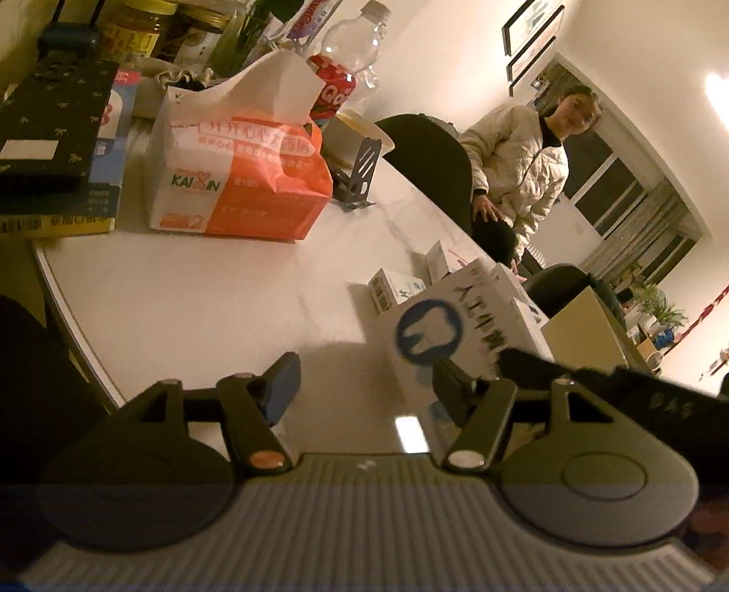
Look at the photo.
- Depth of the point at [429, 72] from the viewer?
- 107.1 centimetres
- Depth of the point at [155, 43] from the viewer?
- 24.8 centimetres
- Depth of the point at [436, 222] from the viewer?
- 54.6 centimetres
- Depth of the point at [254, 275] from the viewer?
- 22.2 centimetres
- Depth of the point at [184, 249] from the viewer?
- 19.6 centimetres
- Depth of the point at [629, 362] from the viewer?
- 44.6 centimetres
